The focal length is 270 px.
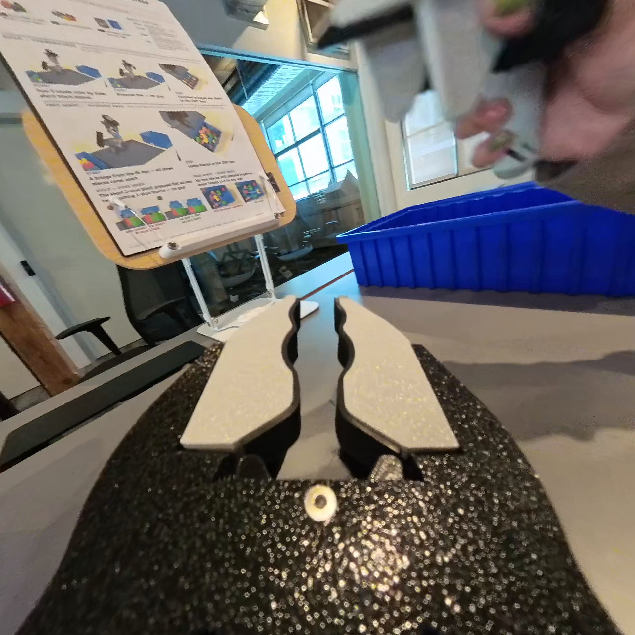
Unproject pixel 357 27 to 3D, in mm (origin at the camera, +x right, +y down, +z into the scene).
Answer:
(19, -142, 131)

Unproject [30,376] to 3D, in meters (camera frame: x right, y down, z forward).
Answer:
(-2.969, 0.607, 2.754)

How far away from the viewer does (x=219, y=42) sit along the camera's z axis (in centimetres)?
241.4

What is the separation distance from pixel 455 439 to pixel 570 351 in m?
0.239

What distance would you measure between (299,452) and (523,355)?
20.9 cm

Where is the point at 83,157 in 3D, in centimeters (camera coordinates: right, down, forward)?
(-30.2, -20.7, 34.4)

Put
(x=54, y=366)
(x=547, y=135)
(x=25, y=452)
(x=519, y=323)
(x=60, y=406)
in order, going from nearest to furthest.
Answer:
1. (x=547, y=135)
2. (x=519, y=323)
3. (x=25, y=452)
4. (x=60, y=406)
5. (x=54, y=366)

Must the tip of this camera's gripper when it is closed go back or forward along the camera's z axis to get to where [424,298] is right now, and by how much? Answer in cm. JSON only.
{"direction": "forward", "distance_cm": 25.0}

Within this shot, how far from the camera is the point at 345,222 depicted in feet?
14.323

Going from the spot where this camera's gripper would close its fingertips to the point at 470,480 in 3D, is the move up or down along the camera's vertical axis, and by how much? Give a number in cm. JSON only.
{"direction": "down", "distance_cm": 4.4}

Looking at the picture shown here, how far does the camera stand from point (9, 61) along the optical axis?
1.052 ft

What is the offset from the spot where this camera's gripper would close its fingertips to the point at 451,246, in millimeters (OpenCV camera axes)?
(182, -88, 219)

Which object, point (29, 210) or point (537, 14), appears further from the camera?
point (29, 210)

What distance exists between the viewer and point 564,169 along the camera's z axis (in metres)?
0.165

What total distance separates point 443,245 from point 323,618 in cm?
40.4

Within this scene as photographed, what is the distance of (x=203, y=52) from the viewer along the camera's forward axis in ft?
7.803

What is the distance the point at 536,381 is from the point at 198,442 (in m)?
0.242

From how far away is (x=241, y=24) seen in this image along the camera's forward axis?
8.279 ft

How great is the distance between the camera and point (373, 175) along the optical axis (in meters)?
4.155

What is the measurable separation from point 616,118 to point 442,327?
20.8 cm

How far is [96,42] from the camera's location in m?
0.387

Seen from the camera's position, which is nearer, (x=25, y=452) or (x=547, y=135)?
(x=547, y=135)

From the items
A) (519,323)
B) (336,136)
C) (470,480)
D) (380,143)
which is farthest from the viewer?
(336,136)

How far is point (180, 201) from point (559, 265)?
0.503 m

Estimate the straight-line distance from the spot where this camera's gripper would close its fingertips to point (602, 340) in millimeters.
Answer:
254

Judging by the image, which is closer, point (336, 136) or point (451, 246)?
point (451, 246)

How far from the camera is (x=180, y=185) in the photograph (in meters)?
0.409
